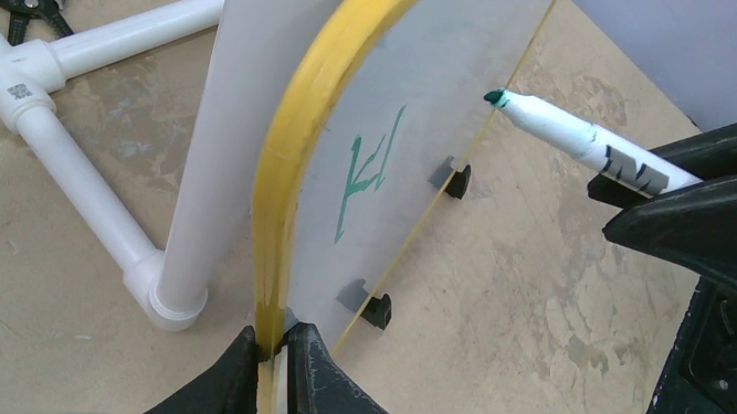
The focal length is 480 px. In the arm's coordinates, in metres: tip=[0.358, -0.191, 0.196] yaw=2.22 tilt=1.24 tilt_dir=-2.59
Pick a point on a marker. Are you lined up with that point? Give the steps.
Marker: at (597, 148)
Where the gripper would land, going straight down: (214, 392)
Error right in the image ≈ 0.064 m
Error up in the image ≈ 0.034 m
Image right, in the arm's axes = (cos(yaw), sin(yaw)) = (cos(2.22), sin(2.22)) = (-0.605, 0.797)
Image up, in the arm's axes = (-sin(yaw), cos(yaw)) = (-0.797, -0.605)
Move = error right * image right + error up * image up = 0.064 * (-0.605, 0.797) + 0.034 * (-0.797, -0.605) = (-0.066, 0.030) m
Target = tip + move = (0.358, -0.191) + (-0.066, 0.030) = (0.292, -0.161) m
Distance to move = sqrt((-0.066)^2 + 0.030^2) = 0.072 m
Lined up (within 0.02 m)? 0.072 >= 0.02, so no
